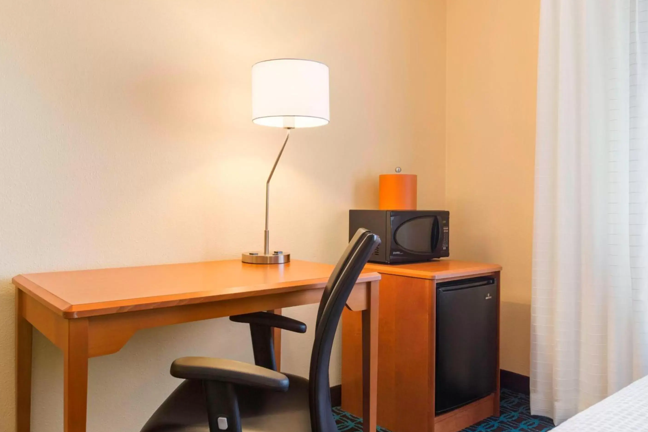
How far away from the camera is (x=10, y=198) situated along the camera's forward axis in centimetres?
164

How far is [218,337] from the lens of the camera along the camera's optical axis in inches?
83.4

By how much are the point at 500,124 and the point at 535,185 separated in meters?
0.55

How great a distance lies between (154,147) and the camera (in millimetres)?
1940

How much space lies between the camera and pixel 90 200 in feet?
5.90

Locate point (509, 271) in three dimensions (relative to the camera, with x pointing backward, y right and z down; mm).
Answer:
(-2699, 1010, 300)

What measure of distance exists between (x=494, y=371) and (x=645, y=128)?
1.25 meters

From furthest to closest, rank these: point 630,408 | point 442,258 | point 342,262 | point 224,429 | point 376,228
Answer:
point 442,258, point 376,228, point 342,262, point 224,429, point 630,408

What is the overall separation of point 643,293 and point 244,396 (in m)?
1.65

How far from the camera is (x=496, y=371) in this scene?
2346mm

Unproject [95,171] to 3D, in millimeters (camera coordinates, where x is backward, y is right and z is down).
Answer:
(-1807, -837, -163)

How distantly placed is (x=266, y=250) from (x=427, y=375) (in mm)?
841

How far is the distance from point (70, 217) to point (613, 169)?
215 centimetres

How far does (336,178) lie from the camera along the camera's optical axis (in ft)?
8.23

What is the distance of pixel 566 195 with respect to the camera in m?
2.22

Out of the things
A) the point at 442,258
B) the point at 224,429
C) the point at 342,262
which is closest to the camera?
the point at 224,429

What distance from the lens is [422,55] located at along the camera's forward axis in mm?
2902

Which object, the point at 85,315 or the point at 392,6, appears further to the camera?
the point at 392,6

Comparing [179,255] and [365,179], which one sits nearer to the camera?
[179,255]

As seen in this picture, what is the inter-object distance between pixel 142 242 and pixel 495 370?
5.56 feet

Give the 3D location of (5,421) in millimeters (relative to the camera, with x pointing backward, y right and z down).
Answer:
(-1642, -1067, 688)

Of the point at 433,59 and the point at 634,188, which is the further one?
the point at 433,59

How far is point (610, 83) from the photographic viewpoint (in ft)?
6.92
